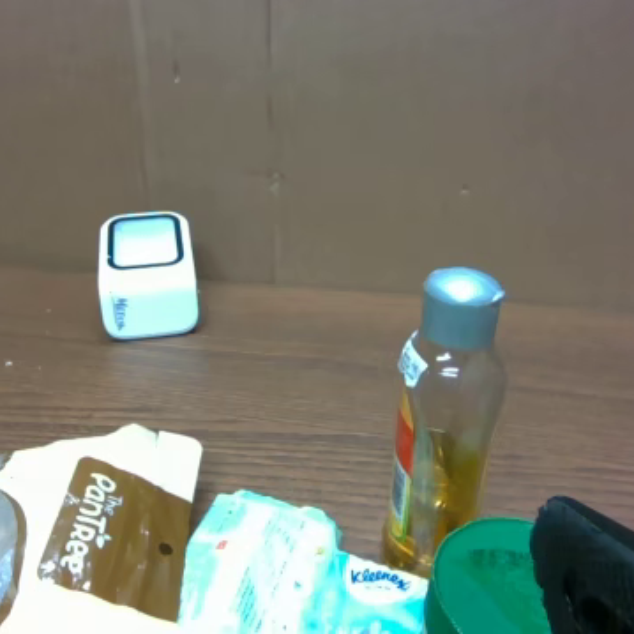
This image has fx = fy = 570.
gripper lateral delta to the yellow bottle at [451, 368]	Right 79 millimeters
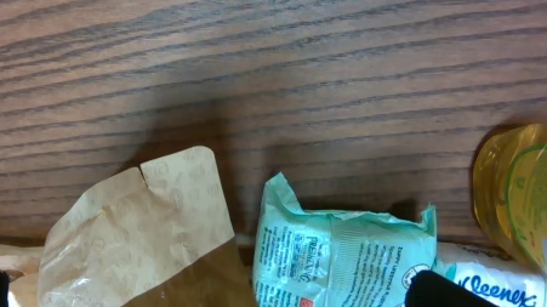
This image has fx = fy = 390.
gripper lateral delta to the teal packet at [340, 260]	Right 47 millimeters
